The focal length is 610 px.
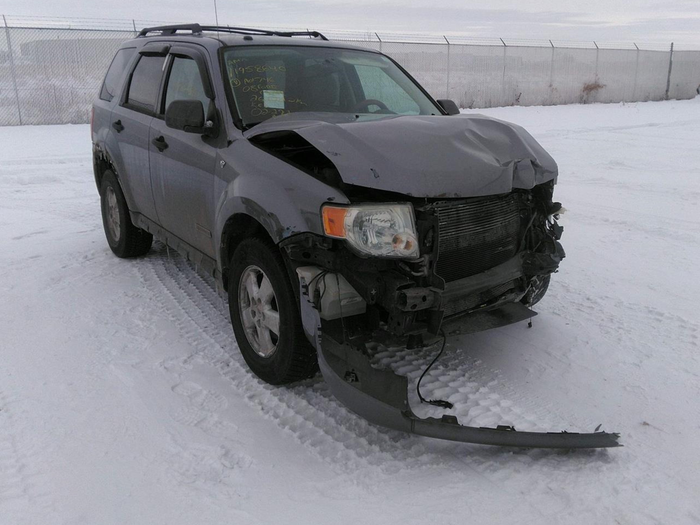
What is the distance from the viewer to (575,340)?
13.4 ft

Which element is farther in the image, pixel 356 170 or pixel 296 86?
pixel 296 86

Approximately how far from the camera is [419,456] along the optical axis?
299 cm

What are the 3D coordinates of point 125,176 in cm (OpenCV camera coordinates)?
(-200, -76, 554)

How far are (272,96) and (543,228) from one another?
198 cm

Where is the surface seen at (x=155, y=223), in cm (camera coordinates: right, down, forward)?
(-160, -32, 514)

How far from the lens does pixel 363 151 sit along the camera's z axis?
10.2 ft

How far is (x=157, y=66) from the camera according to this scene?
503cm

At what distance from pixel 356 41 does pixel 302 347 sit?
1964 centimetres

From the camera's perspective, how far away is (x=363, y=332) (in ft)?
10.5

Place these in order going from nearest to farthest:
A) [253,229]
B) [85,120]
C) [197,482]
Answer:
1. [197,482]
2. [253,229]
3. [85,120]

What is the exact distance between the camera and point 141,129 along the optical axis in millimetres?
5041

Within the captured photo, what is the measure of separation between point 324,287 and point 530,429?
4.19ft

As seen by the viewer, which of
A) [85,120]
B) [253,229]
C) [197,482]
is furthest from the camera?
[85,120]

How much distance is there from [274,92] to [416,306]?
6.43ft

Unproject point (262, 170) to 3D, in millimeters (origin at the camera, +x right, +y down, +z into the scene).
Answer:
(-488, -517, 3437)

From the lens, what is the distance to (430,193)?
3018 millimetres

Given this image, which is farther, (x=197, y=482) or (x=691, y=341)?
(x=691, y=341)

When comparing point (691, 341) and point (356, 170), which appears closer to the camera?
point (356, 170)

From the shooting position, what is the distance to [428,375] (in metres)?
3.66

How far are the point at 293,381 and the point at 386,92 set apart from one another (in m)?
2.34

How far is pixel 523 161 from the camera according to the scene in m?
3.42

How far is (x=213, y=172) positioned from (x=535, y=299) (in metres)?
2.27
